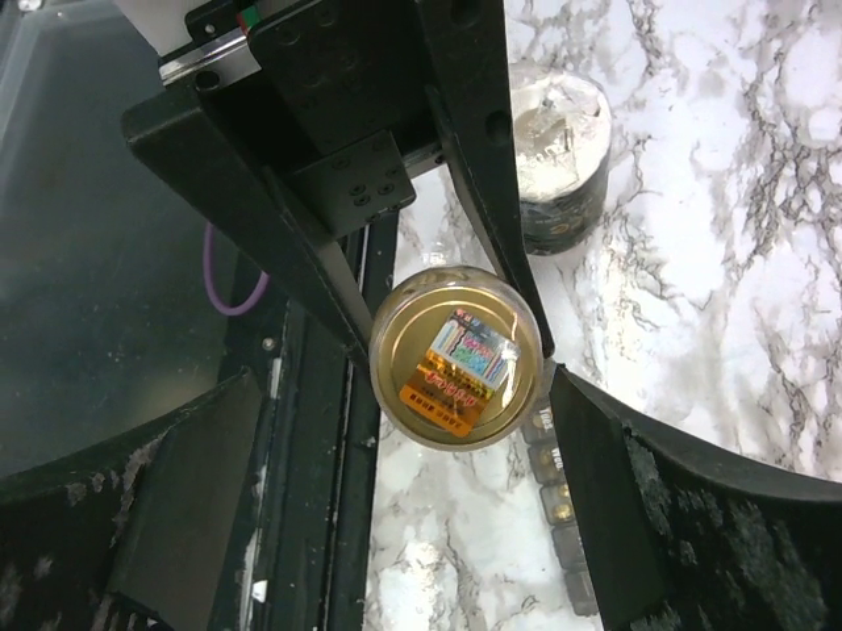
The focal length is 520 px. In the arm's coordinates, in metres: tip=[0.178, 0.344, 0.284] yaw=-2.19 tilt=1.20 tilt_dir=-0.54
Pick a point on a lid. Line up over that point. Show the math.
Lid: pixel (457, 356)
Spot straight below the gripper: (403, 386)
Offset right in the picture ≈ 0.021 m
Offset up in the picture ≈ 0.000 m
Picture right, in the arm's axes = (cos(yaw), sin(yaw)) = (cos(-2.19), sin(-2.19)) = (-0.580, -0.814)
Picture up, in the arm's axes = (-sin(yaw), cos(yaw)) = (0.814, -0.580)
Move = offset right × picture right + offset up × picture up = 0.021 × (-0.580, -0.814) + 0.000 × (0.814, -0.580) = (-0.012, -0.017) m
Target = tip + move = (0.178, 0.344) + (-0.012, -0.017) = (0.166, 0.327) m
Distance to move = √((-0.012)² + (-0.017)²) = 0.021 m
Lined up before moving (within 0.02 m)? 0.021 ≥ 0.02, so no
